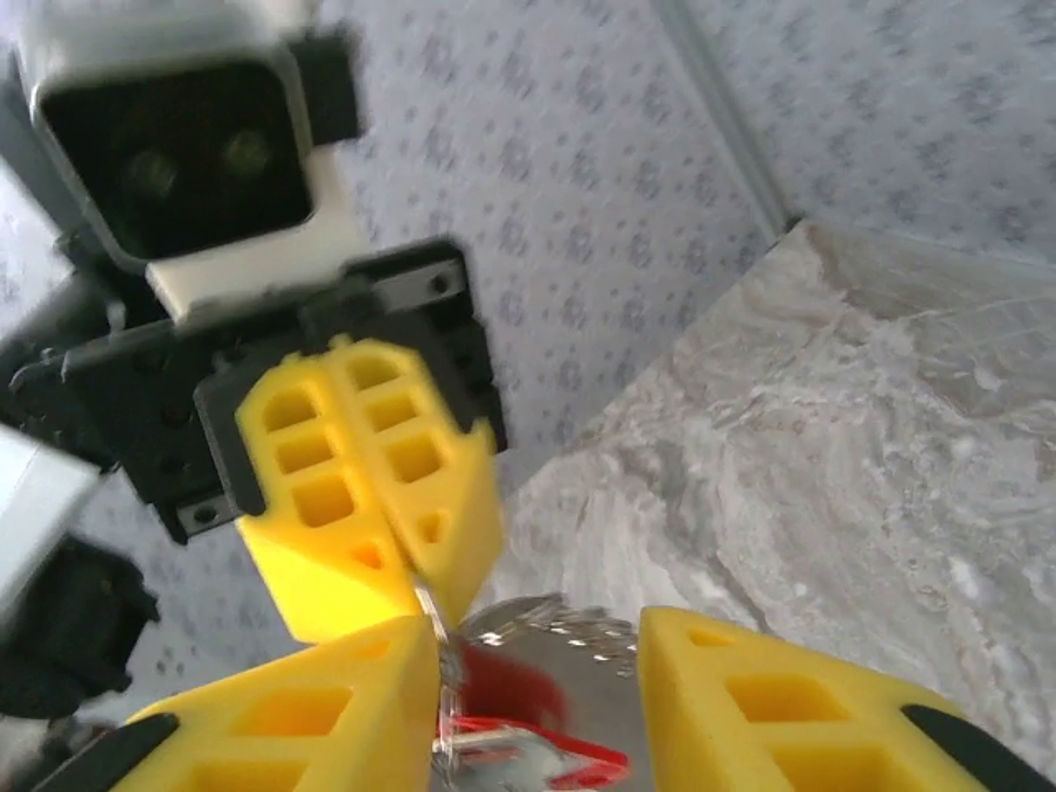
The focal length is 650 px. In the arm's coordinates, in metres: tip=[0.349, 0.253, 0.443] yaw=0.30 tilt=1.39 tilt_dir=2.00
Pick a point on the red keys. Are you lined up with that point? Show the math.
Red keys: at (495, 688)
Spot straight below the gripper: below the picture
Offset right in the picture ≈ -0.023 m
Offset up in the picture ≈ 0.009 m
Picture right, in the arm's axes = (cos(yaw), sin(yaw)) = (cos(0.30), sin(0.30)) = (0.955, 0.296)
Picture up, in the arm's axes = (-sin(yaw), cos(yaw)) = (-0.296, 0.955)
Move = offset right × picture right + offset up × picture up = -0.023 × (0.955, 0.296) + 0.009 × (-0.296, 0.955) = (-0.025, 0.002) m
New position = tip + move = (0.349, 0.253) + (-0.025, 0.002) = (0.324, 0.255) m
Distance to move = √((-0.025)² + 0.002²) = 0.025 m
Lined up (within 0.02 m)? 0.025 ≥ 0.02, so no
